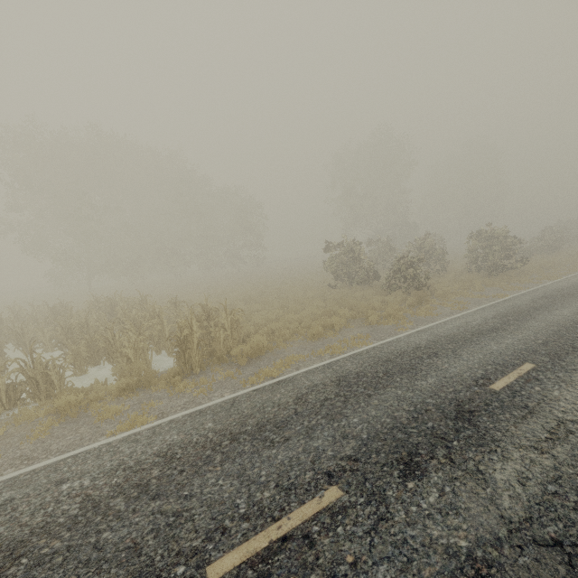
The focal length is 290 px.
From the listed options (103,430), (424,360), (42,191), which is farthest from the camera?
(42,191)

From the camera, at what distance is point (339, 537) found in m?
3.23

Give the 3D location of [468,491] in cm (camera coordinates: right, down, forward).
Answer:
(226, 256, 365)

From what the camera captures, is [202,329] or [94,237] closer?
[202,329]

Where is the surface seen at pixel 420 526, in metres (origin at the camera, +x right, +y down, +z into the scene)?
(1.49, 2.69, 3.27)

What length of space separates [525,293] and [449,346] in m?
8.85

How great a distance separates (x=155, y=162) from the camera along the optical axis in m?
33.4

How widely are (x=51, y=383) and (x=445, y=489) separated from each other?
1022 centimetres

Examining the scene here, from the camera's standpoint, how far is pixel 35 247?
92.2 ft

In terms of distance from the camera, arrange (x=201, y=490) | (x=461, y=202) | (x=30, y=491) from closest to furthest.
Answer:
1. (x=201, y=490)
2. (x=30, y=491)
3. (x=461, y=202)

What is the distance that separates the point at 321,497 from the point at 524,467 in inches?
110

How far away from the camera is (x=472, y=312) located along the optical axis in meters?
11.6

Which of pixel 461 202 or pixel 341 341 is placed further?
pixel 461 202

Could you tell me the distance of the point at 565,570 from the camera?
109 inches

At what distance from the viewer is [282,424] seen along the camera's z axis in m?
5.40

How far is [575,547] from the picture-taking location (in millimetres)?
2943

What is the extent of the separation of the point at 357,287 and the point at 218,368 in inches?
486

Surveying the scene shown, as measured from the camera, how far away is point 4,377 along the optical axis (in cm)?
803

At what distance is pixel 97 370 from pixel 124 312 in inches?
99.9

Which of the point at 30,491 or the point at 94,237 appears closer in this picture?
the point at 30,491
